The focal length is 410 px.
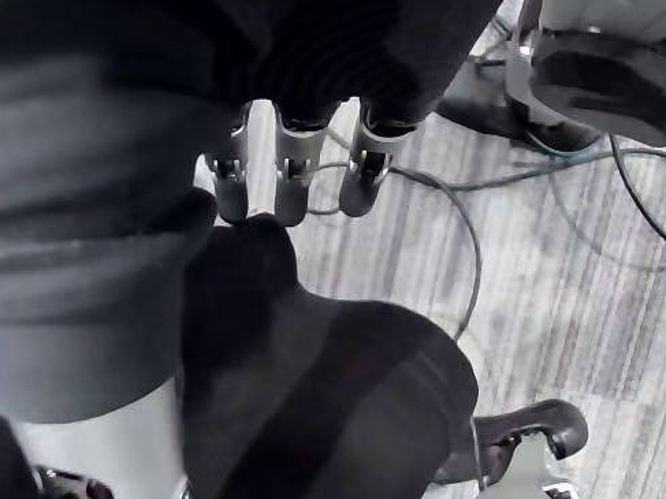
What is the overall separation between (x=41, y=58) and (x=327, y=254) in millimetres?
569

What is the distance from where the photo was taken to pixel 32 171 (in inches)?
1.59

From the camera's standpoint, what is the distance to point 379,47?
79 millimetres

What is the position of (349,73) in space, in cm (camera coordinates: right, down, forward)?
(0.3, -3.6, 8.7)

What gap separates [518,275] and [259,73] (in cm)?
56.3

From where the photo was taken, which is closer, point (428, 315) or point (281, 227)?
point (281, 227)

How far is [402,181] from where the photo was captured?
589mm

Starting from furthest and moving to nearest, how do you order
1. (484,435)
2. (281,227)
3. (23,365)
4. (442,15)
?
(484,435)
(281,227)
(442,15)
(23,365)

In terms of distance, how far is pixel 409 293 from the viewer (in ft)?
1.925

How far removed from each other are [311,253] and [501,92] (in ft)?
1.059

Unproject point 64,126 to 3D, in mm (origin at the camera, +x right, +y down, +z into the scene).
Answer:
(-27, -13, 40)

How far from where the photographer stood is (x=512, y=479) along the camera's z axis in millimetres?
433

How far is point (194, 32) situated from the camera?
46 millimetres

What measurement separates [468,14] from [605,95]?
0.217m

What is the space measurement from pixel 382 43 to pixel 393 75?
0.047ft

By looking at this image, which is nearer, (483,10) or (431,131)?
(483,10)

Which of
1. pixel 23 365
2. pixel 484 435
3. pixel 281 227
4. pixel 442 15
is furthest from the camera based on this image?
pixel 484 435

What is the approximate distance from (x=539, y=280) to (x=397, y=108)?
524mm

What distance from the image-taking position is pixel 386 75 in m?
0.092

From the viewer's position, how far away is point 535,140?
0.566 metres

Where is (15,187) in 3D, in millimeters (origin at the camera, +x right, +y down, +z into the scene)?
(-33, -7, 40)

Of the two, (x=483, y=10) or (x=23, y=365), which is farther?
(x=483, y=10)

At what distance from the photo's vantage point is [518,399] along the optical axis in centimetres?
57.7
